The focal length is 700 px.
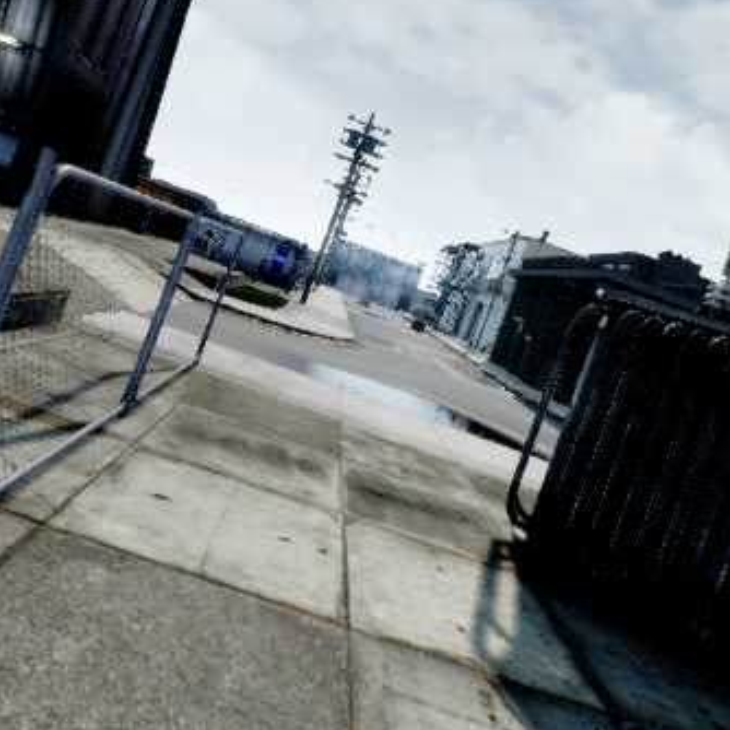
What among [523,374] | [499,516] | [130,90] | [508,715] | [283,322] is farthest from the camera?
[523,374]

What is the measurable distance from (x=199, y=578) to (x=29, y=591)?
1083 mm

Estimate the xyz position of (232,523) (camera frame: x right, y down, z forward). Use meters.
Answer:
(-1.03, 1.19, 5.76)

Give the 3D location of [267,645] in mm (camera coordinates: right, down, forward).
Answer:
(-548, 1561, 4289)

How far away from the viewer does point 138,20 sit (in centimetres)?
2379

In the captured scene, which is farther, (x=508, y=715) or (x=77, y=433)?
(x=77, y=433)

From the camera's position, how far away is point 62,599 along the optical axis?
3.99 meters

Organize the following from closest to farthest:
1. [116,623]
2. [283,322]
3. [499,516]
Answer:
[116,623]
[499,516]
[283,322]

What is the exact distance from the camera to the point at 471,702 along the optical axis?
4.51 metres

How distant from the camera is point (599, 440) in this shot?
6691mm

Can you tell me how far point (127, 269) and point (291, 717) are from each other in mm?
16181

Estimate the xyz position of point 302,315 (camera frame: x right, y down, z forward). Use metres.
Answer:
(-2.40, -2.09, 27.42)

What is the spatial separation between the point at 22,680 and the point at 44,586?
2.56 ft

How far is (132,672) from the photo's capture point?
3.64 metres

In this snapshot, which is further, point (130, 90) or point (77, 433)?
point (130, 90)

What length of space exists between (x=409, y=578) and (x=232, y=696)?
2487mm

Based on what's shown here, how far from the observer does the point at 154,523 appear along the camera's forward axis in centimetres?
526

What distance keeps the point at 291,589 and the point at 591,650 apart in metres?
2.59

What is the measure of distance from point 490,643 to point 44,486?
3.39 meters

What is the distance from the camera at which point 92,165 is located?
84.7 feet

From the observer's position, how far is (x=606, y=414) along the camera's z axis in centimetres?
720

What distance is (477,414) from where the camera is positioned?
19276 mm

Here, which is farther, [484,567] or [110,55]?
[110,55]
